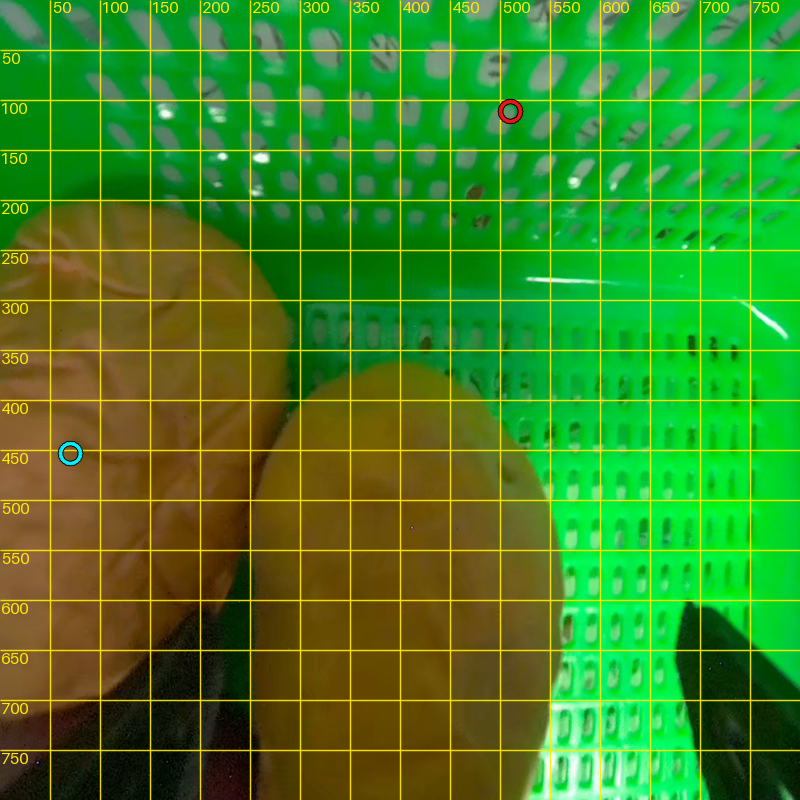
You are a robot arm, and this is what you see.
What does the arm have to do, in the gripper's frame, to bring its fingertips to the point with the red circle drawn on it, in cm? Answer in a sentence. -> In the end effector's own frame, reaching the point with the red circle drawn on it takes a move of 1.2 centimeters to the right, 7.9 centimeters up and 4.1 centimeters forward.
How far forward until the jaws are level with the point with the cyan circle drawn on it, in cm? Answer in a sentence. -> Along the tool axis, the point with the cyan circle drawn on it sits beyond the tool tip by 0.9 centimeters.
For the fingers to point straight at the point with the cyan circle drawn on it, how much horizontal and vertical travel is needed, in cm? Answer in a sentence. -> For the TCP to aim directly at the point with the cyan circle drawn on it, the required in-plane correction is 6.1 centimeters to the left and 3.3 centimeters up.
